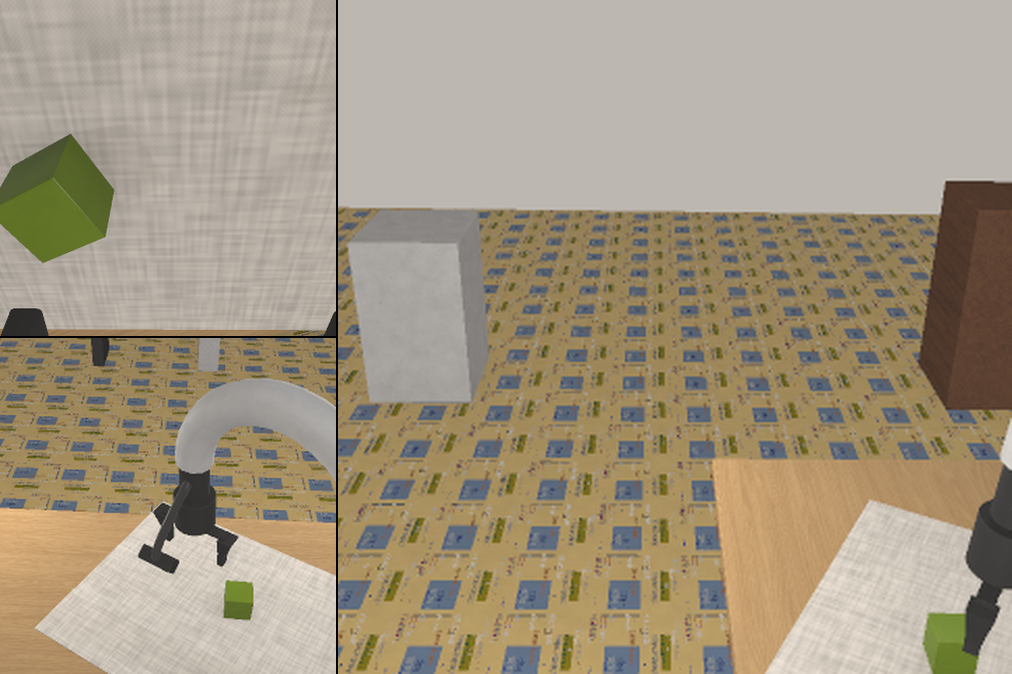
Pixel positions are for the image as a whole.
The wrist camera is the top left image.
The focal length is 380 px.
Report fingertip-to-cube range. Use a full sentence. Answer: Right now, the cube is 12.1 cm from the gripper tips.
